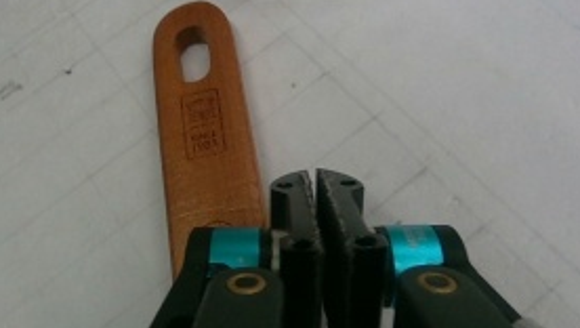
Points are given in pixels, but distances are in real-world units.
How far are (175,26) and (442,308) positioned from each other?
114 millimetres

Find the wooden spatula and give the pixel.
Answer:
(206, 152)

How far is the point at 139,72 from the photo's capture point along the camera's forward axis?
0.141 metres

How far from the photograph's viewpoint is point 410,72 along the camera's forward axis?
12.9cm

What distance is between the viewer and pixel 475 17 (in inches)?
5.28

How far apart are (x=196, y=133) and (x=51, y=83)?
59mm

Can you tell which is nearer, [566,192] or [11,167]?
[566,192]

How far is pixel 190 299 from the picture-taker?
69 mm

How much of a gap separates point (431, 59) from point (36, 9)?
133 mm

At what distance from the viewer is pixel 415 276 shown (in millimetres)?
67

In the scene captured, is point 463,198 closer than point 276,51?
Yes

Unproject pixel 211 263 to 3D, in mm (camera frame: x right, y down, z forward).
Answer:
(-13, 17, 75)

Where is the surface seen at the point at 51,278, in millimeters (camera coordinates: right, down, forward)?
(-64, 31, 117)

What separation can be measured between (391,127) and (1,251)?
4.45 inches

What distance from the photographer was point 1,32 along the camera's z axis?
0.156 m

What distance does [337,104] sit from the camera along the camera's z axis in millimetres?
128

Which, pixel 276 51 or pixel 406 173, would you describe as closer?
pixel 406 173

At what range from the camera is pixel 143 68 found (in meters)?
0.142
